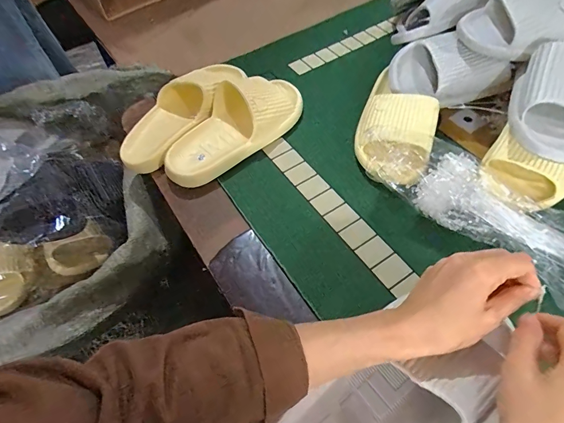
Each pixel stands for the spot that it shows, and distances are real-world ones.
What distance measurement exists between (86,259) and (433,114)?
0.542m

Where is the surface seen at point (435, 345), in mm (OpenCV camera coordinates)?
(122, 106, 280)

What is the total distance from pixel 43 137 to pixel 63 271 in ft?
0.839

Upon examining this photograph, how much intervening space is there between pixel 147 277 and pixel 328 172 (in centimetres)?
33.8

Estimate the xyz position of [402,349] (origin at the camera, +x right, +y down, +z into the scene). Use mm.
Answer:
(96, 111, 284)

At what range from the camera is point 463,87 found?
50.6cm

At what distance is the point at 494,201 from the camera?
1.367ft

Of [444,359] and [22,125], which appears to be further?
[22,125]

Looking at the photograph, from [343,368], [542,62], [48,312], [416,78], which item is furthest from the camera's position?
[416,78]

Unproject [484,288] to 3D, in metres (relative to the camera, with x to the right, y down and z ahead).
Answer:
(0.160, 0.061, 0.280)

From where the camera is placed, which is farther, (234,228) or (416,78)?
(416,78)

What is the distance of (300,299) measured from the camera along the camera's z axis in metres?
0.399

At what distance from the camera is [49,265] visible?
1.681 ft

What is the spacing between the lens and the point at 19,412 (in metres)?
0.216

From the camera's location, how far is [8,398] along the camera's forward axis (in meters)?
0.221

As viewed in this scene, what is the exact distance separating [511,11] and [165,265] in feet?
2.031

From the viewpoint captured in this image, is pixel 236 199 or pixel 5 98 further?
pixel 5 98

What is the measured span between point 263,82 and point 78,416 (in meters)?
0.481

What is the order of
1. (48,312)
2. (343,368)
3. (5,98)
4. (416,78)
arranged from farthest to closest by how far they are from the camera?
(5,98)
(416,78)
(48,312)
(343,368)

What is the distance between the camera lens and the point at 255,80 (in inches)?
21.85

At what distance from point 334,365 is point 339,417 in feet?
0.220

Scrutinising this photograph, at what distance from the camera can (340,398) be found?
0.325m

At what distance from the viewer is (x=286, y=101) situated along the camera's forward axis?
555 millimetres
